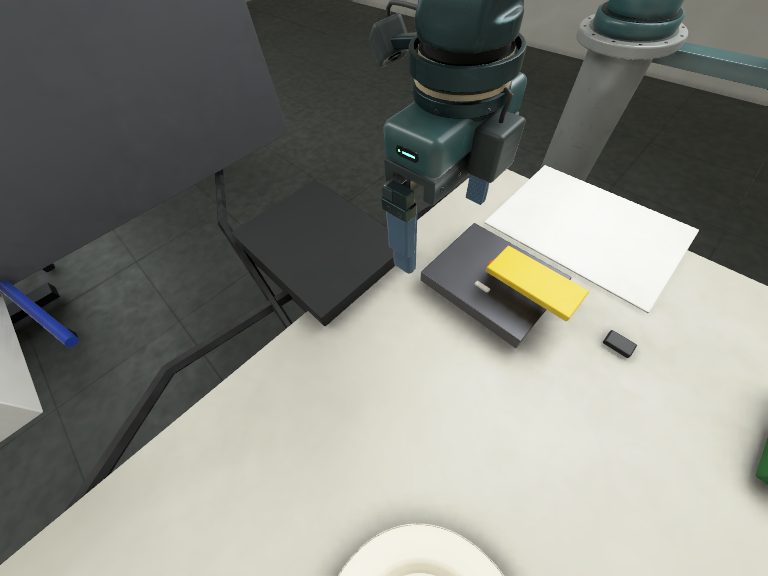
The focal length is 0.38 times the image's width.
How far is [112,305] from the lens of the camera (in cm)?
144.1

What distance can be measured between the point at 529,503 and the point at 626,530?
0.088m

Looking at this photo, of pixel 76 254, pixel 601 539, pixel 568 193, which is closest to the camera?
pixel 601 539

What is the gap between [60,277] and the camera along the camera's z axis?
1556 millimetres

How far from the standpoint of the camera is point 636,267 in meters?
0.459

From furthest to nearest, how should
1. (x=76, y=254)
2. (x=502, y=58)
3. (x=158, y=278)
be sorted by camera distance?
(x=76, y=254)
(x=158, y=278)
(x=502, y=58)

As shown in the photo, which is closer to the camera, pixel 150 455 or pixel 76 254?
pixel 150 455

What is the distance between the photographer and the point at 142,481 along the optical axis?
35.0 cm

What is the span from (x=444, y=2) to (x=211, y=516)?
1.545ft

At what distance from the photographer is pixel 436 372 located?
15.59 inches

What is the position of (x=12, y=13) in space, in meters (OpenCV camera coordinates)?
(-0.442, -0.327, 0.374)

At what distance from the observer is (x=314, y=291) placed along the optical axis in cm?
44.6

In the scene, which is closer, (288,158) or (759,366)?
(759,366)

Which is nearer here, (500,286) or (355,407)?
(355,407)

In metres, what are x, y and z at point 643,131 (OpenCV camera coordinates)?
(1.574, -0.949, 1.903)

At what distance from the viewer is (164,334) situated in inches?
52.70

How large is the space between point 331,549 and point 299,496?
0.189ft

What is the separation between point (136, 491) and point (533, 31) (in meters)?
3.546

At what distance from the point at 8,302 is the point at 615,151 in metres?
3.255

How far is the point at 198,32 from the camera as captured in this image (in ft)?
1.656

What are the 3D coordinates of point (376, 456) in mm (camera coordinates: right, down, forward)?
(-8, 187, 349)

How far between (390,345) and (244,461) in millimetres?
215

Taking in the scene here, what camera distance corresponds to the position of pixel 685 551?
0.289m
